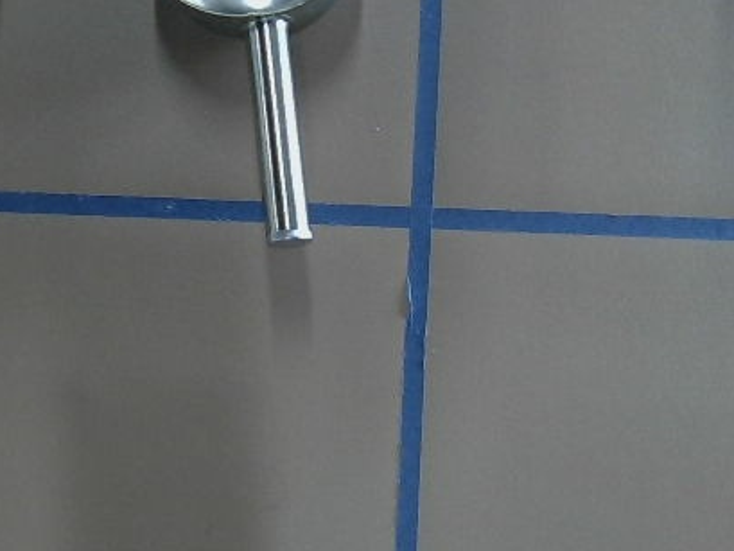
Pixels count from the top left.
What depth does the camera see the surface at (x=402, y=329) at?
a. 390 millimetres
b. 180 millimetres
a
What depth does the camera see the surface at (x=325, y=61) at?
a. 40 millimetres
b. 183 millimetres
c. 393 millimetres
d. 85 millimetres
c
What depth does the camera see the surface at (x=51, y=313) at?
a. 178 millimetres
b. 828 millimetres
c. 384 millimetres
c
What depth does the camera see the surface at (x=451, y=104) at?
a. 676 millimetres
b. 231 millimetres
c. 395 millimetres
c
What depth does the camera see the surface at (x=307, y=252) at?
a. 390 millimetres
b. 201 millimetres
a
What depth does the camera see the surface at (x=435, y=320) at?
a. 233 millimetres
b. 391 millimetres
b
